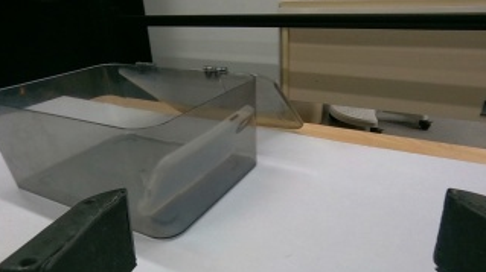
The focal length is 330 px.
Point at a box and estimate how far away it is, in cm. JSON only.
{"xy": [159, 145], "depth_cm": 22.8}
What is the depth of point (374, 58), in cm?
129.6
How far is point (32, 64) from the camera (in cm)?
127.6
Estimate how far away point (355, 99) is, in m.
1.412
